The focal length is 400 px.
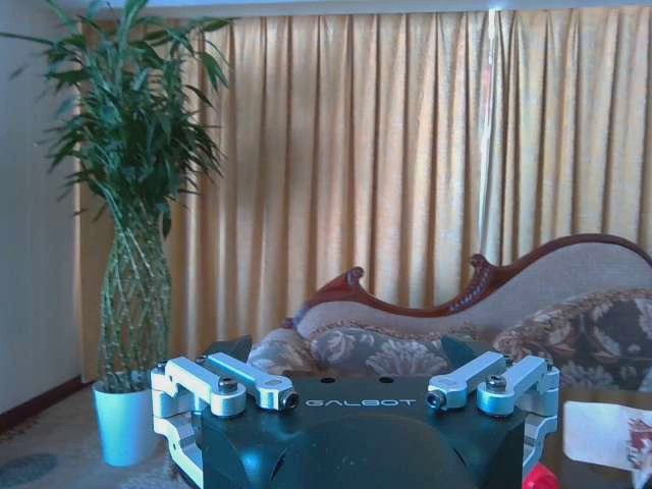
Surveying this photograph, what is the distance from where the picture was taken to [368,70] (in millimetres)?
2362

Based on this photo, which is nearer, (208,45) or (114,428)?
(114,428)

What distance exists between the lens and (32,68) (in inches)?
85.31

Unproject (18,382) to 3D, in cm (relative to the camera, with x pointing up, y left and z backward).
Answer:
(-71.8, 167.1, -215.5)

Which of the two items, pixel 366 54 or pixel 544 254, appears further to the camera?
pixel 366 54

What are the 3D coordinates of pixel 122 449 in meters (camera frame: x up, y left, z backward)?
(-0.889, 0.911, -1.770)

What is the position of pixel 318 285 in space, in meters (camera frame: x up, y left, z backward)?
(-0.219, 0.057, -2.464)

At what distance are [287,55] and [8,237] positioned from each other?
183.2 cm

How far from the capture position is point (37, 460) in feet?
5.922

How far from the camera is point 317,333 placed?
1.667 meters

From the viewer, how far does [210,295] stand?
8.255ft

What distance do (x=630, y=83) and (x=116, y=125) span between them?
106.23 inches

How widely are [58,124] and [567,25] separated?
296.7 centimetres

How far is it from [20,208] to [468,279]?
2506 mm

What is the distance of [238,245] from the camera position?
8.159 ft

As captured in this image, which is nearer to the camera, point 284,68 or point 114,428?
point 114,428

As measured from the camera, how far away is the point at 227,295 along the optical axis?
2482mm

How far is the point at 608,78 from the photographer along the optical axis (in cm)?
226.6

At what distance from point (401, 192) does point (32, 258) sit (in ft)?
6.966

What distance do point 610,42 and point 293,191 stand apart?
1.998 metres

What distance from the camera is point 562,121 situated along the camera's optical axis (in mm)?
2301
